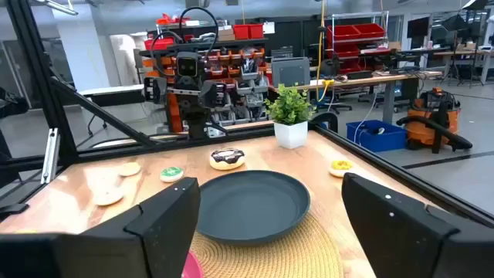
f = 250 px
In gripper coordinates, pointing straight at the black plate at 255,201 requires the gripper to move down.
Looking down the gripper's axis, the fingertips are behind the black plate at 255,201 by 10.3 inches.
